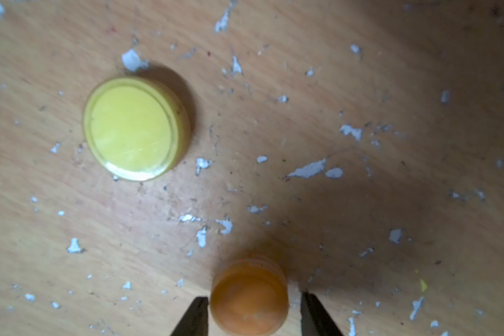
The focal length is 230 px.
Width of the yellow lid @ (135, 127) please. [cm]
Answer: approx. 3.4 centimetres
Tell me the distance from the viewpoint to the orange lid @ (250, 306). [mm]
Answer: approx. 88 millimetres
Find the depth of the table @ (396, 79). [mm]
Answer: approx. 79 millimetres
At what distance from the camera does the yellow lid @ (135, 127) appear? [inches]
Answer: approx. 3.1 inches
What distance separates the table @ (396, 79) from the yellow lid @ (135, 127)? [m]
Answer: approx. 0.091 metres
